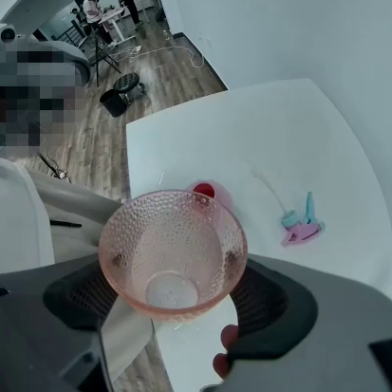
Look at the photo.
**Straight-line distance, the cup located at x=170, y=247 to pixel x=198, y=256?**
approximately 20 mm

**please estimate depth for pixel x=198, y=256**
approximately 96 mm

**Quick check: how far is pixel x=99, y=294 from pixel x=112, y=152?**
approximately 1558 mm

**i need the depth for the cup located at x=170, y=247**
approximately 98 mm

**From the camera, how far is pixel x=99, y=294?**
approximately 59 mm

